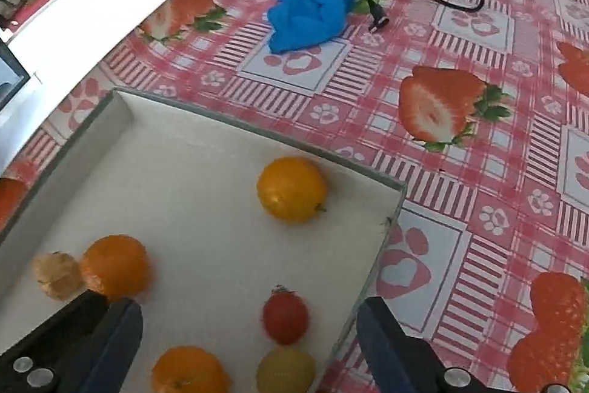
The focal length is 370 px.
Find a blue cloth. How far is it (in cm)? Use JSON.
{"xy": [309, 5], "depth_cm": 29.5}
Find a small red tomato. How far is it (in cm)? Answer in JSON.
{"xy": [285, 319], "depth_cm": 16.8}
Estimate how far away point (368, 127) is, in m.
0.231
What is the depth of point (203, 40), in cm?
31.1
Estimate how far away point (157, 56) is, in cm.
30.0
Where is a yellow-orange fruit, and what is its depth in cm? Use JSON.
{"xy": [292, 188], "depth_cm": 18.6}
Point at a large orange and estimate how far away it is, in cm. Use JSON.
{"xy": [116, 266], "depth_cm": 18.2}
